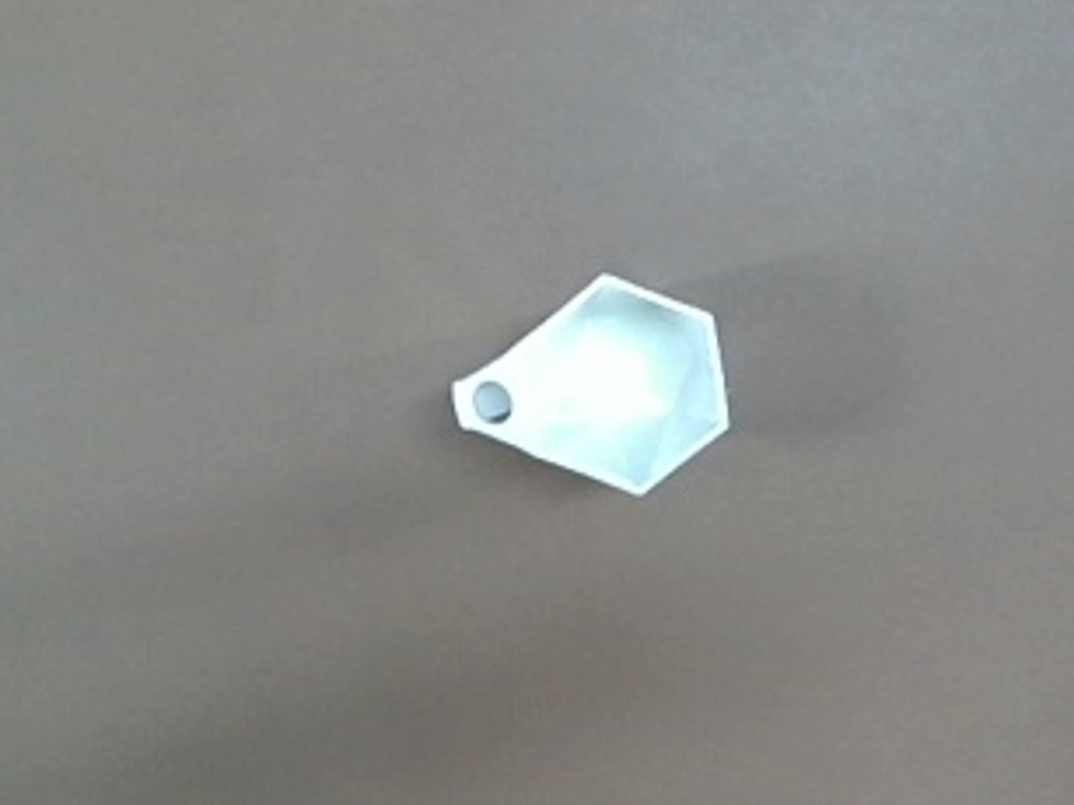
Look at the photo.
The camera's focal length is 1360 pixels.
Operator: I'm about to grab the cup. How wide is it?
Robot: Approx. 0.10 m.
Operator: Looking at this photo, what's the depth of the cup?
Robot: Approx. 0.61 m.
